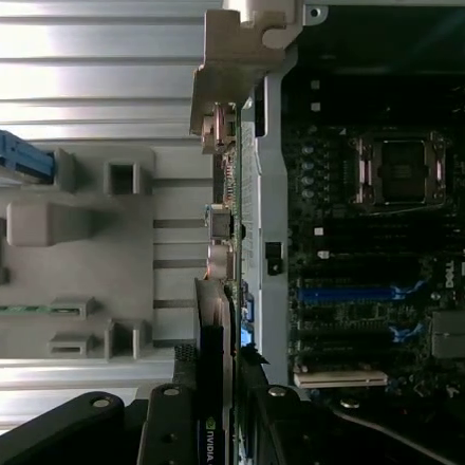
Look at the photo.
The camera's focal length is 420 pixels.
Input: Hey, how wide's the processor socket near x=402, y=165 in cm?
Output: A gripper closing on the processor socket near x=402, y=165 needs an opening of about 8.5 cm.
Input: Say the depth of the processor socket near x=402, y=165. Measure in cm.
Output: The camera sees the processor socket near x=402, y=165 at a depth of 39.6 cm.
